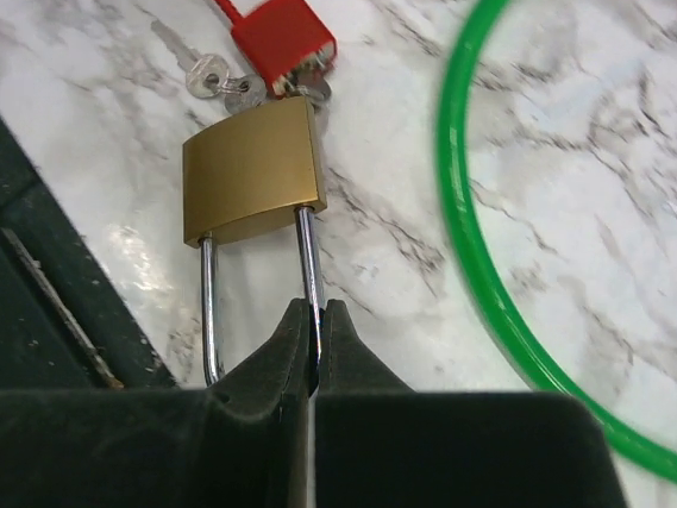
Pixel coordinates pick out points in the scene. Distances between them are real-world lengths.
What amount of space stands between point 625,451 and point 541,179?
4.57 inches

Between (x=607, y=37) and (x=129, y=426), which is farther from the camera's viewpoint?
(x=607, y=37)

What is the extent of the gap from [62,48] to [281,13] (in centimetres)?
9.9

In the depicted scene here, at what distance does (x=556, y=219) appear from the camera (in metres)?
0.20

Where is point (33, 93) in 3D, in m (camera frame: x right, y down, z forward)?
(-0.131, -0.069, 0.199)

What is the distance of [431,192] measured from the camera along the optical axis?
20.0 cm

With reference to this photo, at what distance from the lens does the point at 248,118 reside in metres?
0.17

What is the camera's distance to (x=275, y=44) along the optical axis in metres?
0.19

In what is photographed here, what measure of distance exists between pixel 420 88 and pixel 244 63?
0.08 metres

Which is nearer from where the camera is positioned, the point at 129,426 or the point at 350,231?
the point at 129,426

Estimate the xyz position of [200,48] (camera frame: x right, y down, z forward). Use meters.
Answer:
(-0.061, -0.091, 0.204)

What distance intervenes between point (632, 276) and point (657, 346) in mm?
31

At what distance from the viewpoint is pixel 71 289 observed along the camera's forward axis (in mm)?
198

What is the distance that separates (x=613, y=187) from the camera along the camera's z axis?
204mm

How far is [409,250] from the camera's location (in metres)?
0.20

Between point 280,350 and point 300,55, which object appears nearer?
point 280,350

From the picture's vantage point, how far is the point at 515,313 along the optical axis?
187 millimetres
